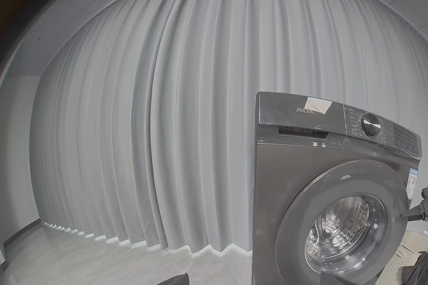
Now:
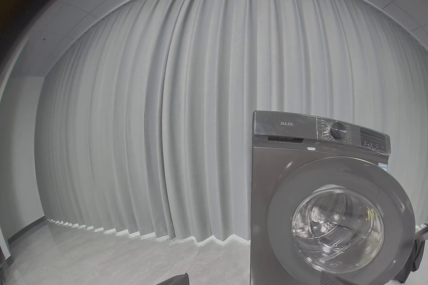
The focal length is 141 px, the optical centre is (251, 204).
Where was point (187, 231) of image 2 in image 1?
[181, 240]
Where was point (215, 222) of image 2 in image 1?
[212, 230]
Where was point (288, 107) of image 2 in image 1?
hidden
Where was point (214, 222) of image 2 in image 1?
[210, 231]
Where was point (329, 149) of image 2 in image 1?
[358, 149]
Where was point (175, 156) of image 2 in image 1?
[166, 156]
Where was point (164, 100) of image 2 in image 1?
[154, 93]
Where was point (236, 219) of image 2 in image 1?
[235, 228]
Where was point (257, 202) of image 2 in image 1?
[261, 220]
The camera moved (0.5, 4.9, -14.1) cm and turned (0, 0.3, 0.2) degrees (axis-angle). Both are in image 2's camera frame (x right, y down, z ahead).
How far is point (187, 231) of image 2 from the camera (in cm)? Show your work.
In image 1: (181, 240)
Lens distortion: too large to triangulate
Depth by eye ≈ 114.6 cm
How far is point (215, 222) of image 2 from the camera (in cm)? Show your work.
In image 1: (212, 230)
Lens distortion: small
Without the rotation = (212, 230) rotated by (0, -0.3, -0.2) degrees = (211, 230)
Shift in y = 230 − 222 = 8 px, too small to triangulate
Depth by eye ≈ 111.4 cm
